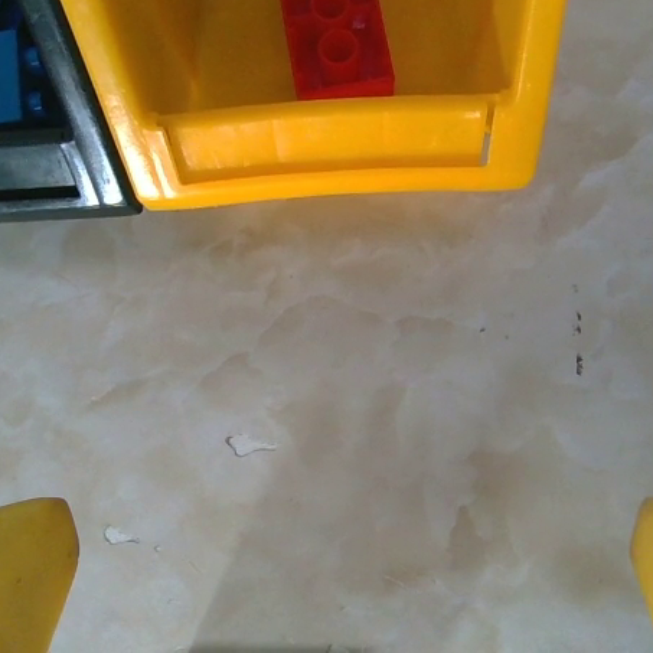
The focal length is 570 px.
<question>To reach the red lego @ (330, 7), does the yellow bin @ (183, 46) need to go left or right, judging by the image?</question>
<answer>right</answer>
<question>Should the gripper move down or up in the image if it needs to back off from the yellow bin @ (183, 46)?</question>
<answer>down</answer>
